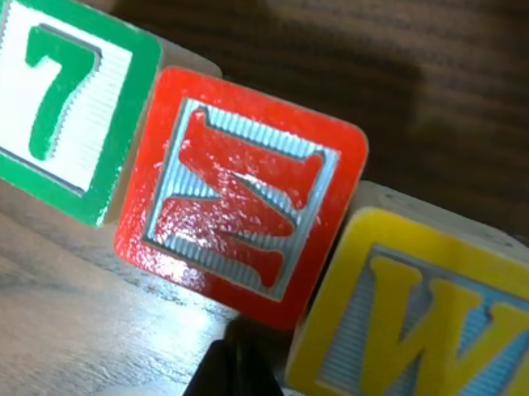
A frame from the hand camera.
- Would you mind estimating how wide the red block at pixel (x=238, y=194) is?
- 3.0 centimetres
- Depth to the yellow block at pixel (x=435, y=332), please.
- 5.5 centimetres
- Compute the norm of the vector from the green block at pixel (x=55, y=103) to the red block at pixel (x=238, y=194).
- 3.1 centimetres
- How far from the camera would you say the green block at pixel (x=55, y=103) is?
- 6.3 centimetres
